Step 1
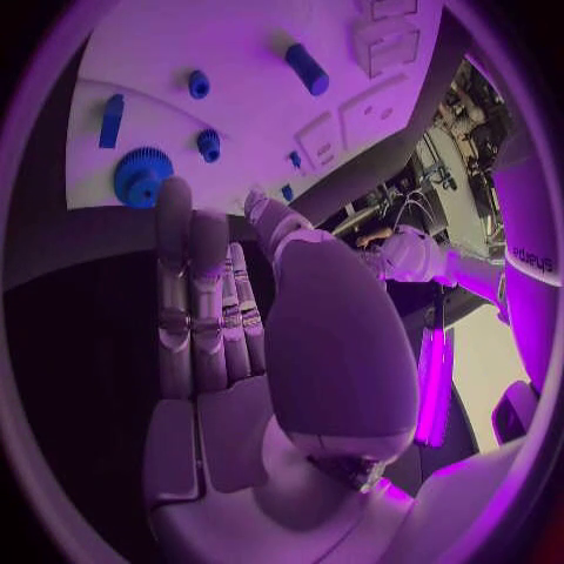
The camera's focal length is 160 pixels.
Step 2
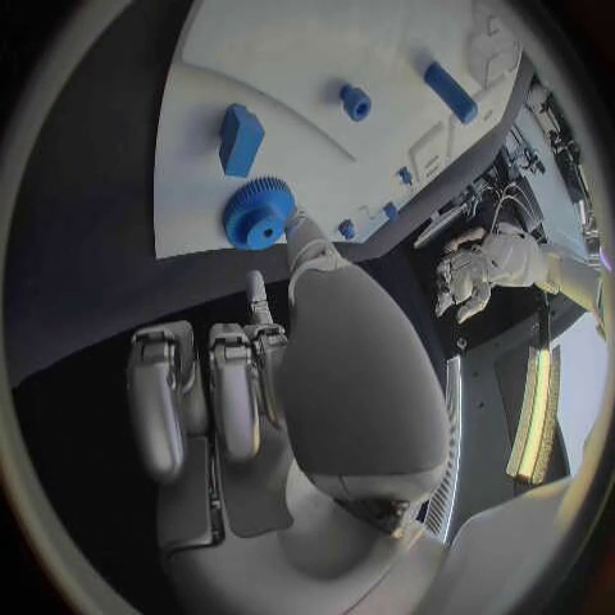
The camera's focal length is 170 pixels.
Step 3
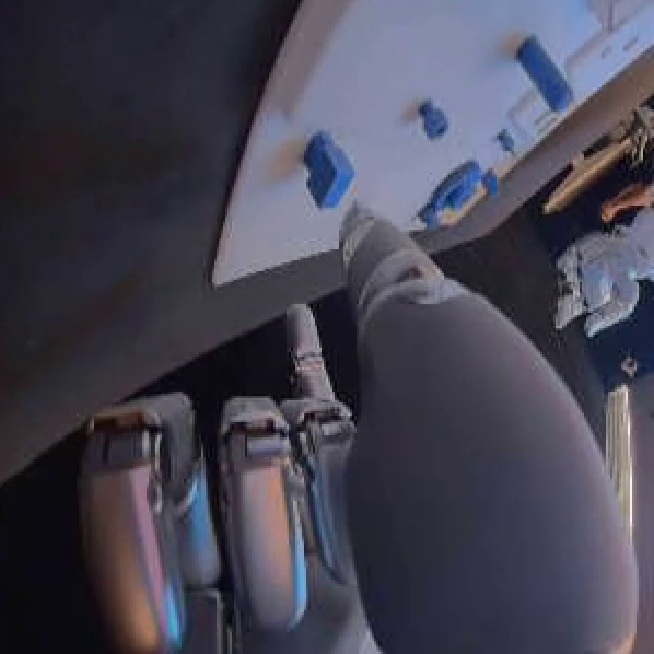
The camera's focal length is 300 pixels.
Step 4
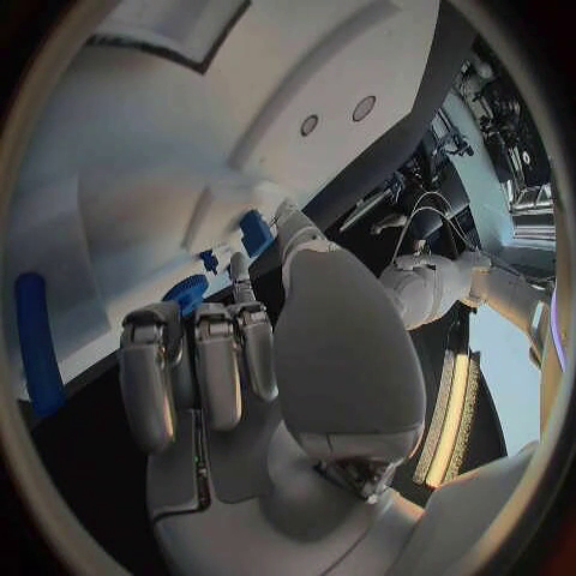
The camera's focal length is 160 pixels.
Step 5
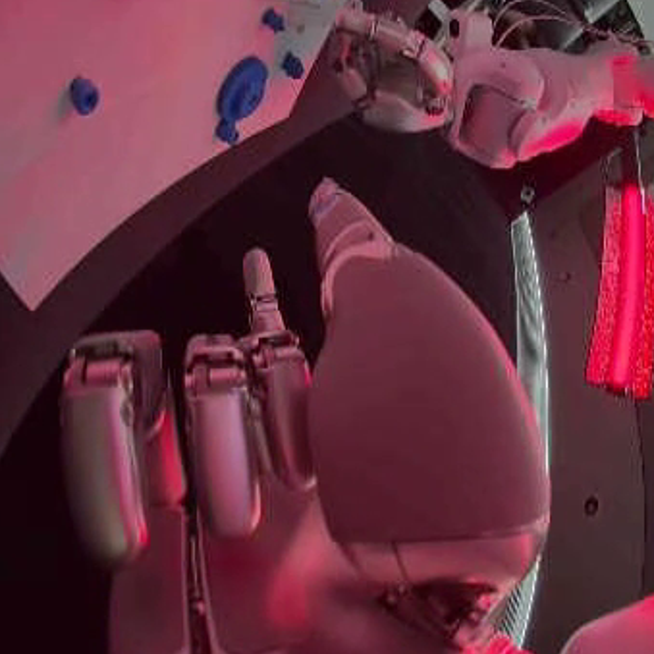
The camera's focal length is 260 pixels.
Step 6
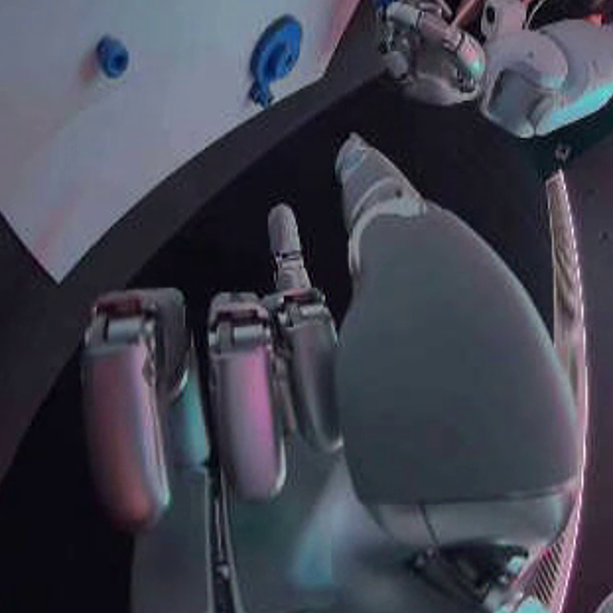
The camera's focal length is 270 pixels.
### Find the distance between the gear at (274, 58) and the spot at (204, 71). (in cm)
7.1 cm

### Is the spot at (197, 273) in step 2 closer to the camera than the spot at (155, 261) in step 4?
no

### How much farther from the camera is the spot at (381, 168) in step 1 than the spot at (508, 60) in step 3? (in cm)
26.6 cm

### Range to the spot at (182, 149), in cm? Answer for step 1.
11.6 cm

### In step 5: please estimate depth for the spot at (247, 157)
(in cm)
36.9 cm

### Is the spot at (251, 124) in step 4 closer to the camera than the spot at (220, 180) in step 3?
yes

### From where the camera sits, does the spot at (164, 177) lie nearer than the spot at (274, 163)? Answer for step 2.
yes

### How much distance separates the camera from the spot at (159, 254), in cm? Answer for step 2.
10.5 cm

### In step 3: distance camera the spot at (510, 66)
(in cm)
13.1 cm

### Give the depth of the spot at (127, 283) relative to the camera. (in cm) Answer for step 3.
14.4 cm

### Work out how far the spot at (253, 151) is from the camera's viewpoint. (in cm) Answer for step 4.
7.2 cm

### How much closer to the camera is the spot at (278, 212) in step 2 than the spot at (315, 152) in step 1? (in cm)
8.3 cm

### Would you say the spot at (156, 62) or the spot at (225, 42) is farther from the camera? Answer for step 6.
the spot at (225, 42)

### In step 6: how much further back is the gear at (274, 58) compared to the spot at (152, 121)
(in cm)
4.0 cm

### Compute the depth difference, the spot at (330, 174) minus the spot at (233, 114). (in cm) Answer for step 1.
20.6 cm

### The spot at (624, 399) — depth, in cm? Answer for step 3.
159.3 cm

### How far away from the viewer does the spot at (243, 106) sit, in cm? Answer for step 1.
10.7 cm

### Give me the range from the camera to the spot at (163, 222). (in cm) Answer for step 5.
27.7 cm

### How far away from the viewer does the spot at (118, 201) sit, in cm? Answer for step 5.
17.0 cm

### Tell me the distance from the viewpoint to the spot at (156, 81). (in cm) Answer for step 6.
13.7 cm

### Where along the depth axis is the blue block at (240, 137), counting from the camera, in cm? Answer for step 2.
5.5 cm

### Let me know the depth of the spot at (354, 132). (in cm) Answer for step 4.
10.9 cm

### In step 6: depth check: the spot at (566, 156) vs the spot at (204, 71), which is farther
the spot at (566, 156)

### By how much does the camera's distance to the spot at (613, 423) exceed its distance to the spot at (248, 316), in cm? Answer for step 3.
123.5 cm

